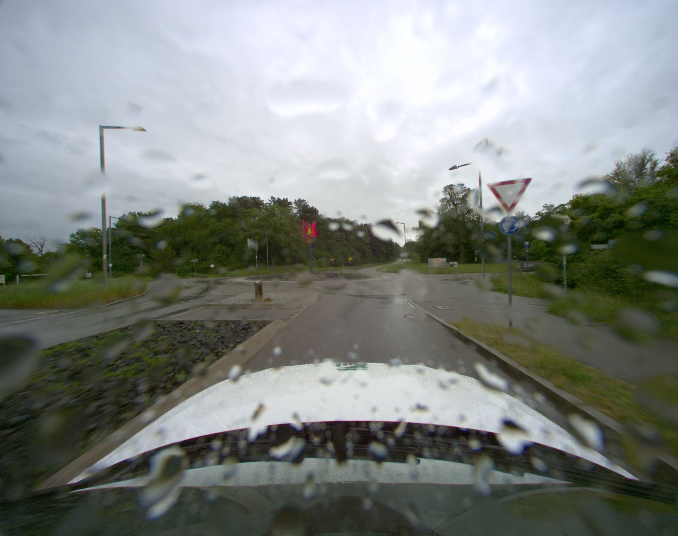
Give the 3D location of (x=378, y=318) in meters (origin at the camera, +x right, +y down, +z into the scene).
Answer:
(1.04, 1.52, 7.55)

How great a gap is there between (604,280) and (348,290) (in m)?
11.3

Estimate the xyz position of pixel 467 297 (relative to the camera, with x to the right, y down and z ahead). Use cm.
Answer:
(582, 144, 1198)

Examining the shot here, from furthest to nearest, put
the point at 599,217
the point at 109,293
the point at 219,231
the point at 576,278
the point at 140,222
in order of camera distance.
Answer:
the point at 140,222 → the point at 219,231 → the point at 599,217 → the point at 109,293 → the point at 576,278

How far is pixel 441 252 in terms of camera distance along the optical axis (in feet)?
257

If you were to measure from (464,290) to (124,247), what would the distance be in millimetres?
71946

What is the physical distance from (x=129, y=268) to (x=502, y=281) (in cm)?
6945

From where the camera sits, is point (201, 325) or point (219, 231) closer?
point (201, 325)

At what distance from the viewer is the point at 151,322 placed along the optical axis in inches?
263

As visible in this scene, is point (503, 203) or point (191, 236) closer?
point (503, 203)

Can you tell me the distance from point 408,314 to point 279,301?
527 centimetres

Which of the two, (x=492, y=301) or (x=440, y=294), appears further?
(x=440, y=294)

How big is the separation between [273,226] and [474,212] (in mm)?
47575

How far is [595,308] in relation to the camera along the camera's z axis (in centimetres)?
754

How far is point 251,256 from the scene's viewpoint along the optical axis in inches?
2187

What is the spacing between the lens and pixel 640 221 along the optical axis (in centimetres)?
1729

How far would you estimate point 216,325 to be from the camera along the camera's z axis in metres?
5.88

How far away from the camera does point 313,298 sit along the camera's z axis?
39.1ft

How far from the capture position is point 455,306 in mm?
9233

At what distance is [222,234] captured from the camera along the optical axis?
57919mm

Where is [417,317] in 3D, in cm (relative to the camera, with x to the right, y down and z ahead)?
(215, 148, 743)

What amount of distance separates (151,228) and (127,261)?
11.3 meters

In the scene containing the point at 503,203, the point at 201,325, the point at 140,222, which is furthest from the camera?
the point at 140,222
